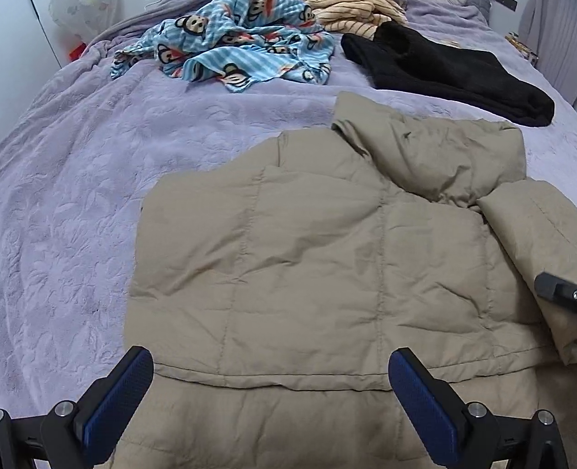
How much distance separates the camera from the surface at (124, 147) in mm? Number only. Answer: 335
How do the surface at (465, 428) and the surface at (164, 72) compare, which is closer to the camera? Answer: surface at (465, 428)
How do the surface at (429, 67) and the surface at (418, 308) compare, which is closer to the camera? Answer: surface at (418, 308)
Find the depth of the surface at (361, 461). (Unit: mm) Number only. Answer: 126
